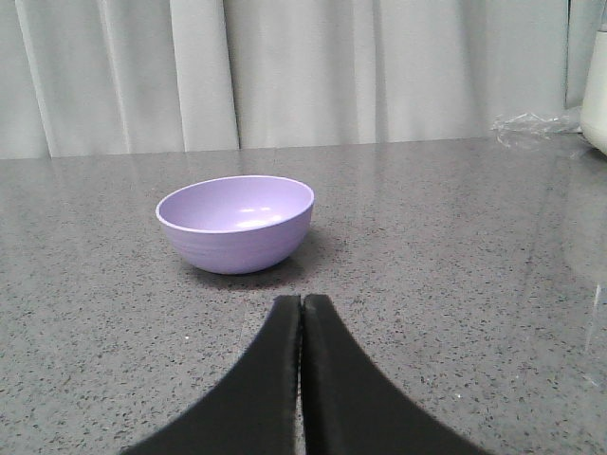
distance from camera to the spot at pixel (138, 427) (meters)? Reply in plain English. Along the camera's viewing axis, the spot at pixel (138, 427) is 0.251 meters out.
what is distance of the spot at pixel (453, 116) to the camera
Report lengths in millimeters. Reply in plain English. Measured from the camera, the spot at pixel (453, 116) is 803 millimeters away.
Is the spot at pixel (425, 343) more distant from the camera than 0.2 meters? Yep
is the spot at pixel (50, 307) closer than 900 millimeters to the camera Yep
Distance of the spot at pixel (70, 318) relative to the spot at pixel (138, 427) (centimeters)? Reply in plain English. The distance of the spot at pixel (138, 427) from the spot at pixel (70, 318) is about 13.5 centimeters.
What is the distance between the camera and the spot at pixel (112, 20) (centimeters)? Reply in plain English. The camera is separated from the spot at pixel (112, 20) by 73.5 centimeters.
